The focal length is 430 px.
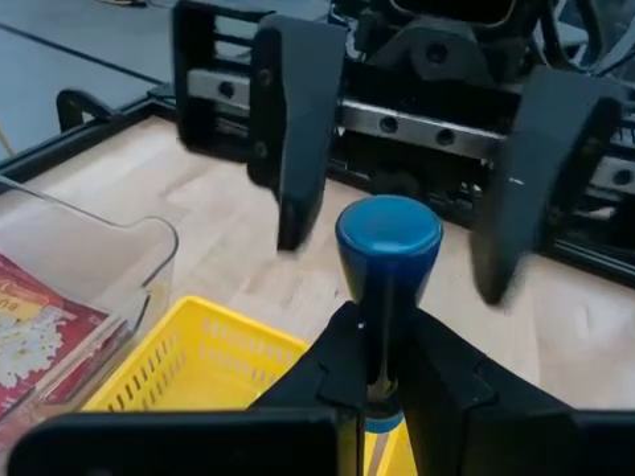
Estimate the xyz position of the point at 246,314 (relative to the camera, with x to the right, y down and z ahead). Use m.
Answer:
(-0.060, 0.065, 0.371)

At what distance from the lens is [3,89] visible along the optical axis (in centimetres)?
233.1

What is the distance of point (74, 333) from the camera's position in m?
0.275

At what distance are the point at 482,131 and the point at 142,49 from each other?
3.503 m

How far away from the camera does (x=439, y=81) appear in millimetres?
141

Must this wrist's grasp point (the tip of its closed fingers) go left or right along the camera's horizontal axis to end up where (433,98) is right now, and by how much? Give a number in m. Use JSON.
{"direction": "right", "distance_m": 0.024}

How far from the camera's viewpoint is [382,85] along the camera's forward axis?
146mm

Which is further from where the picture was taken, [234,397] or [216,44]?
[234,397]

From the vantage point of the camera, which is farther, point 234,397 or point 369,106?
point 234,397

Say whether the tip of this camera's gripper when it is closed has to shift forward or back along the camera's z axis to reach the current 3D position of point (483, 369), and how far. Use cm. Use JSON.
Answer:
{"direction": "back", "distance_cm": 4.1}

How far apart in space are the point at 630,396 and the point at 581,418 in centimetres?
45.4

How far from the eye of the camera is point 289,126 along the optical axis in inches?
4.97

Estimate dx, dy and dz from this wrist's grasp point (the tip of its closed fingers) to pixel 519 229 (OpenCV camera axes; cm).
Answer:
(3.7, -2.2, 0.0)

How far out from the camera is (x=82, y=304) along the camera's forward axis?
297 mm

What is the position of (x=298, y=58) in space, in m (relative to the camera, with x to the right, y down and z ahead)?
(-0.006, -0.054, 0.130)

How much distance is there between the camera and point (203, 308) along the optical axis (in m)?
0.297

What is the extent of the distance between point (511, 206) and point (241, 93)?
97 millimetres

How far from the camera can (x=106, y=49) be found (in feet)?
9.824

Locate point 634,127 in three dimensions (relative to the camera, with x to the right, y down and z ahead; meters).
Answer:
(0.103, -0.036, 0.133)

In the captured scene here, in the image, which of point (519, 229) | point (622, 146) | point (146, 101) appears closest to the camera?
point (519, 229)

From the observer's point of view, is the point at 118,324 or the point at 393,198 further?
the point at 118,324

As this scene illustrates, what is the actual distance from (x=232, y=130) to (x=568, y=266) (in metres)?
0.501

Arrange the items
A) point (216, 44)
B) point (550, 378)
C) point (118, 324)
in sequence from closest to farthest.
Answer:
point (216, 44)
point (118, 324)
point (550, 378)

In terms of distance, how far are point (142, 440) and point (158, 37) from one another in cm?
384.4

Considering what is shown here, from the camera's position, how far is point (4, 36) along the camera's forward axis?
111.16 inches

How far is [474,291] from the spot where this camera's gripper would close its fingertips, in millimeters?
375

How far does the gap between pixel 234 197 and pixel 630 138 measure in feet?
1.344
